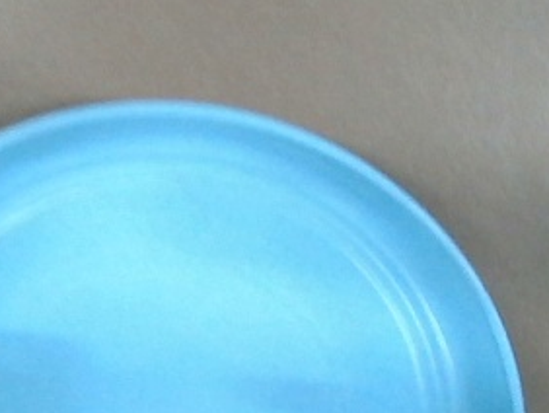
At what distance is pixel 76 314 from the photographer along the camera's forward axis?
0.671ft

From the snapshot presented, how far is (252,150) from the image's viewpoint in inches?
7.58

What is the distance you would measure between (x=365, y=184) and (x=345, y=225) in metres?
0.014

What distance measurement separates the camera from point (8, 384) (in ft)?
0.672

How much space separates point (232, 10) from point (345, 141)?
0.149ft

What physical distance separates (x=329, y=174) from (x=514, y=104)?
0.184ft

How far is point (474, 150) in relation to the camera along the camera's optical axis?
8.39 inches

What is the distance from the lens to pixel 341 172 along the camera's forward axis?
7.53 inches

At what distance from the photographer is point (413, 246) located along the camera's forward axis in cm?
19.7

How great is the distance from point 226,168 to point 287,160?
1.6 cm

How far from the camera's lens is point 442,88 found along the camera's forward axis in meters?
0.210

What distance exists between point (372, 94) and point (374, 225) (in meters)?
0.036

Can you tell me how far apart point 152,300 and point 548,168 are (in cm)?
11.3

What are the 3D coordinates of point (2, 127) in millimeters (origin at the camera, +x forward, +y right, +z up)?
(199, -74, 22)

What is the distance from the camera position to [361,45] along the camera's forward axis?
8.10 inches

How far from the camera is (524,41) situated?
21.0 centimetres

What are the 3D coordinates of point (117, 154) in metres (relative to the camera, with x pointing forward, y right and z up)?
(0.192, -0.040, 0.013)

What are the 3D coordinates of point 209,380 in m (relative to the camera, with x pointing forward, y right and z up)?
(0.211, -0.019, -0.050)
